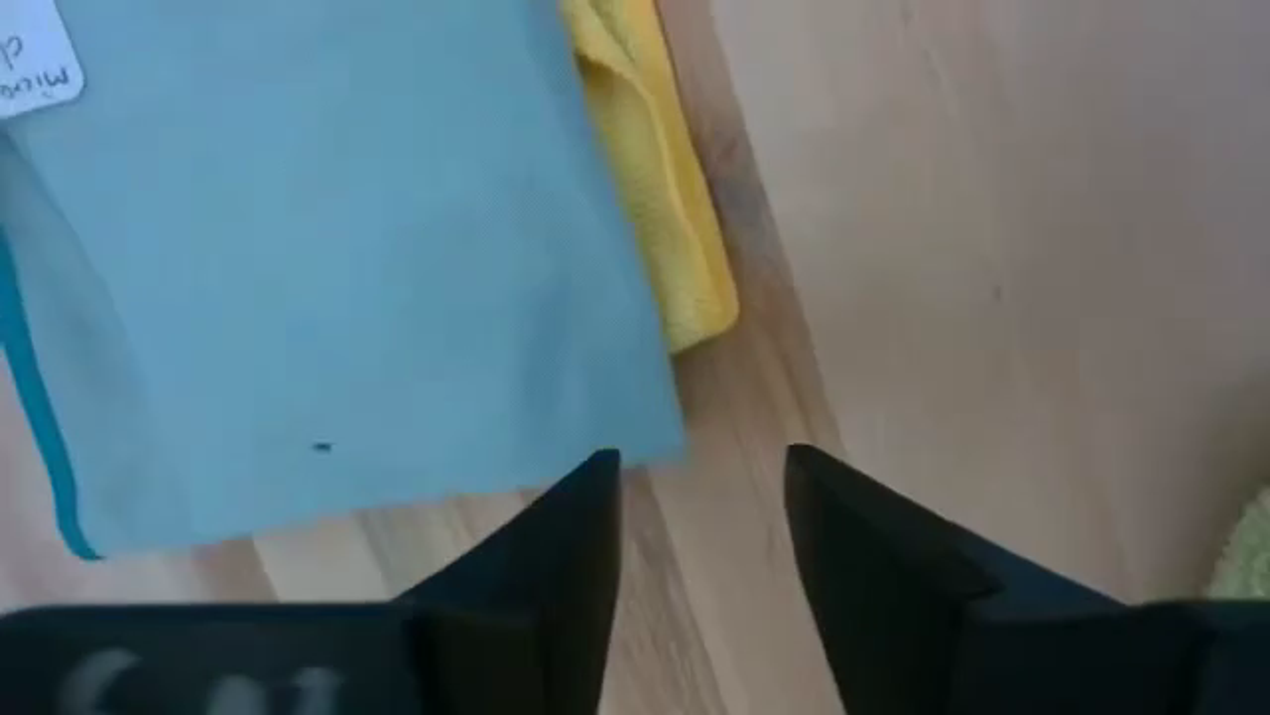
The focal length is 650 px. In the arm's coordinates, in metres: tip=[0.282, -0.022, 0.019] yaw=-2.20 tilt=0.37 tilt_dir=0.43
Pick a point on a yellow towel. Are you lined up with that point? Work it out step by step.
Yellow towel: pixel (681, 211)
Where the gripper would land: (732, 432)
Gap right in the image ~ -0.009 m
Gap up in the image ~ 0.045 m
Image right, in the arm's axes = (cos(yaw), sin(yaw)) = (cos(-2.20), sin(-2.20)) = (-0.589, -0.808)
Image up, in the arm's axes = (-sin(yaw), cos(yaw)) = (0.808, -0.589)
Move = gap right * image right + gap up * image up = -0.009 * (-0.589, -0.808) + 0.045 * (0.808, -0.589) = (0.042, -0.019) m
Target = tip + move = (0.282, -0.022) + (0.042, -0.019) = (0.324, -0.041) m
Distance to move = sqrt(0.042**2 + (-0.019)**2) = 0.046 m
Lined up (within 0.02 m)? 0.046 >= 0.02, so no
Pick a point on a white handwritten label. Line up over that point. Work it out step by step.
White handwritten label: pixel (42, 76)
Where the gripper would land: (732, 432)
Gap right in the image ~ -0.164 m
Gap up in the image ~ 0.080 m
Image right, in the arm's axes = (cos(yaw), sin(yaw)) = (cos(-2.20), sin(-2.20)) = (-0.589, -0.808)
Image up, in the arm's axes = (-sin(yaw), cos(yaw)) = (0.808, -0.589)
Move = gap right * image right + gap up * image up = -0.164 * (-0.589, -0.808) + 0.080 * (0.808, -0.589) = (0.161, 0.085) m
Target = tip + move = (0.282, -0.022) + (0.161, 0.085) = (0.443, 0.063) m
Distance to move = sqrt(0.161**2 + 0.085**2) = 0.182 m
Lined up before moving (within 0.02 m)? 0.182 >= 0.02, so no
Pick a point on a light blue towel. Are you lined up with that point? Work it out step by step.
Light blue towel: pixel (328, 310)
Where the gripper would land: (732, 432)
Gap right in the image ~ -0.094 m
Gap up in the image ~ 0.024 m
Image right, in the arm's axes = (cos(yaw), sin(yaw)) = (cos(-2.20), sin(-2.20)) = (-0.589, -0.808)
Image up, in the arm's axes = (-sin(yaw), cos(yaw)) = (0.808, -0.589)
Move = gap right * image right + gap up * image up = -0.094 * (-0.589, -0.808) + 0.024 * (0.808, -0.589) = (0.075, 0.062) m
Target = tip + move = (0.282, -0.022) + (0.075, 0.062) = (0.357, 0.040) m
Distance to move = sqrt(0.075**2 + 0.062**2) = 0.097 m
Lined up (within 0.02 m)? 0.097 >= 0.02, so no
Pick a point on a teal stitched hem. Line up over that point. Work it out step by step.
Teal stitched hem: pixel (14, 330)
Where the gripper would land: (732, 432)
Gap right in the image ~ -0.186 m
Gap up in the image ~ 0.018 m
Image right, in the arm's axes = (cos(yaw), sin(yaw)) = (cos(-2.20), sin(-2.20)) = (-0.589, -0.808)
Image up, in the arm's axes = (-sin(yaw), cos(yaw)) = (0.808, -0.589)
Move = gap right * image right + gap up * image up = -0.186 * (-0.589, -0.808) + 0.018 * (0.808, -0.589) = (0.124, 0.140) m
Target = tip + move = (0.282, -0.022) + (0.124, 0.140) = (0.406, 0.118) m
Distance to move = sqrt(0.124**2 + 0.140**2) = 0.187 m
Lined up before moving (within 0.02 m)? 0.187 >= 0.02, so no
